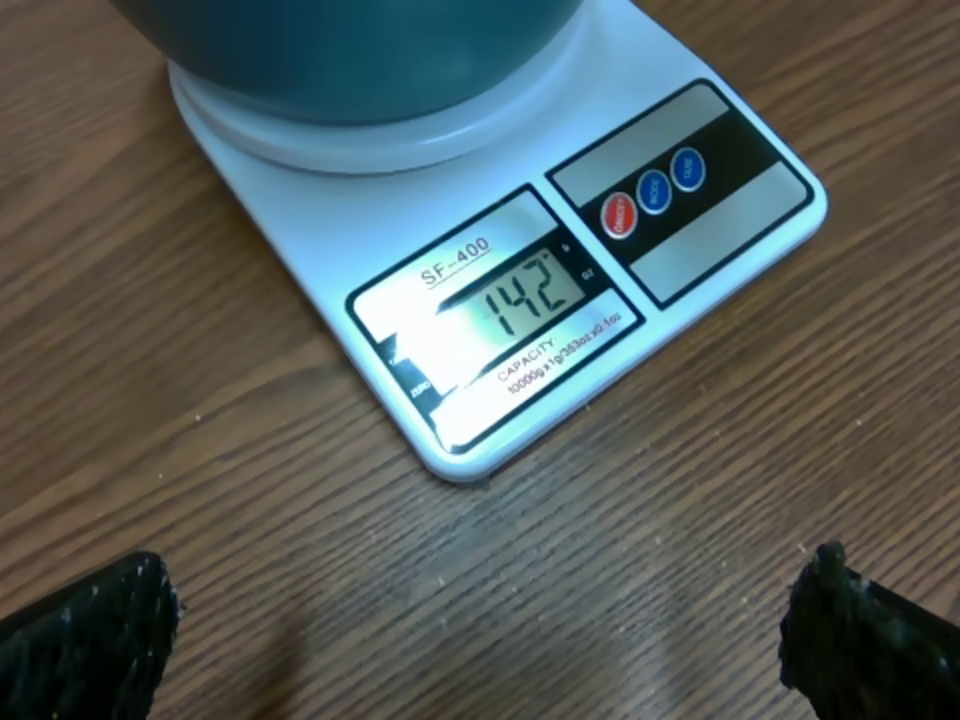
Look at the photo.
You point straight at the scale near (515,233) after moving 7 mm right and 22 mm up.
From where the picture was taken, the scale is about 192 mm away.
